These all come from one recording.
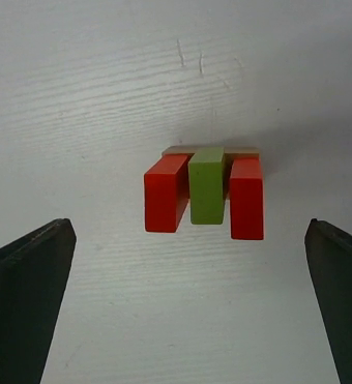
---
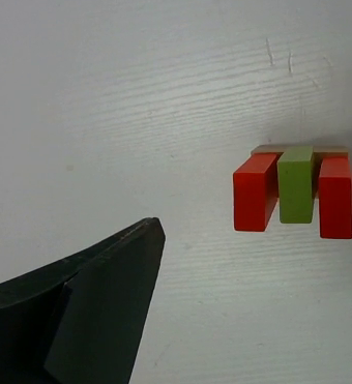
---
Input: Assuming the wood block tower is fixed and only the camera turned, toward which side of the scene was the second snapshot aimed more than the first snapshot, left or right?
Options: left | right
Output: left
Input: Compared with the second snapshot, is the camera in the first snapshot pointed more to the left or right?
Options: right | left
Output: right
